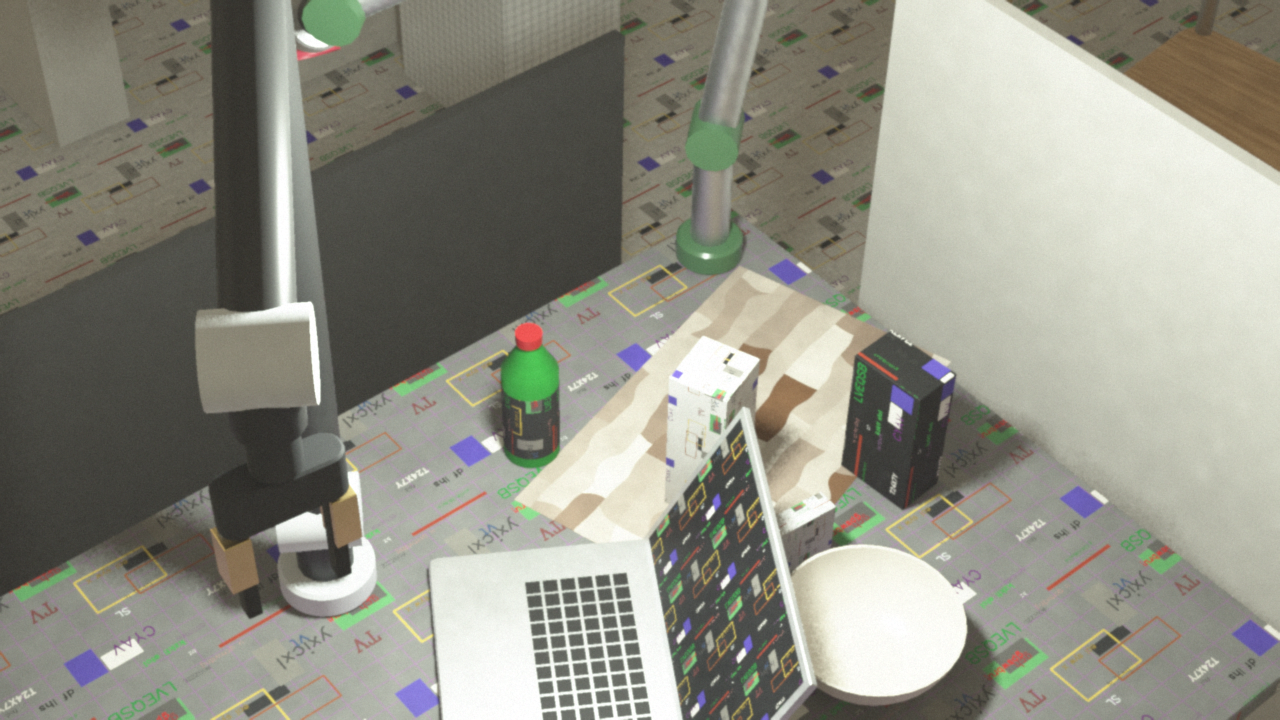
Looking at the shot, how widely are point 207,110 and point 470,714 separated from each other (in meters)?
2.142

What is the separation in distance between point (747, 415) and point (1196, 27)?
1.619 meters

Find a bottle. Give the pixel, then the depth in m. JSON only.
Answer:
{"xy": [530, 401], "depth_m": 2.300}

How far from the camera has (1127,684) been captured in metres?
2.176

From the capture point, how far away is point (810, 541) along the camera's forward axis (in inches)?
88.97

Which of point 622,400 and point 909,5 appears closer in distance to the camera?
point 622,400

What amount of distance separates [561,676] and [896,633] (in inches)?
14.20

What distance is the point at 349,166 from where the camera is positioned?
2.549 metres

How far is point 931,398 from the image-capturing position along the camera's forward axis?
2.234m

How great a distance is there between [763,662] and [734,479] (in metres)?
0.222

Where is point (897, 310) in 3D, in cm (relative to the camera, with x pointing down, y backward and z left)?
(-7.2, -302.6, -37.5)

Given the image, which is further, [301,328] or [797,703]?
[797,703]

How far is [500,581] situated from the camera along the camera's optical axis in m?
2.243

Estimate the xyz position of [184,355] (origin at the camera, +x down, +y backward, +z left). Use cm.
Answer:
(-0.6, -254.7, 55.8)

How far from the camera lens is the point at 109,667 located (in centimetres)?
216.8

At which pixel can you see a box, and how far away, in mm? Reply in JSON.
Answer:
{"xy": [897, 419], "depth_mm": 2263}

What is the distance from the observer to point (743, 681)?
2020 mm

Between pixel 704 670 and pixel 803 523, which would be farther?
pixel 803 523

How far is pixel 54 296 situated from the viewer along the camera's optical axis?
2.372 m
